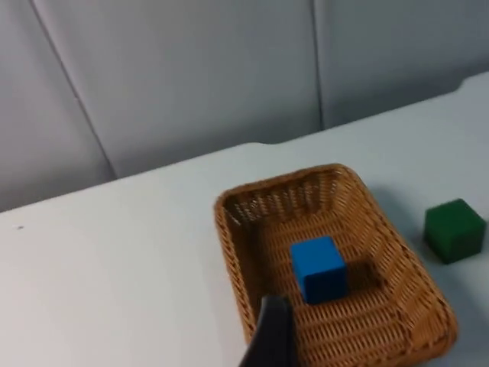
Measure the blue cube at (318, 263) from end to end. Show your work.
Actual size ~ 7.2 cm
Edge pixels: (312, 238), (327, 300)
Size in the image = sqrt((327 - 312)**2 + (300 - 238)**2) = 64 px
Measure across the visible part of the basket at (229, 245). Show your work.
Actual size ~ 19.8 cm
Edge pixels: (235, 299), (413, 253)
Size in the image = sqrt((413 - 235)**2 + (299 - 253)**2) = 184 px
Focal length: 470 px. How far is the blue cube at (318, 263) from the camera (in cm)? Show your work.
Distance = focal length * actual size / size in the image = 470 * 7.2 / 64 = 52.9 cm
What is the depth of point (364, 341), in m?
0.499
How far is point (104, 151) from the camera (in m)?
0.830
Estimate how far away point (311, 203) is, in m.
0.658
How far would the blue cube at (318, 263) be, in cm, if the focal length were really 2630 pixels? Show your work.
Distance = focal length * actual size / size in the image = 2630 * 7.2 / 64 = 295.9 cm
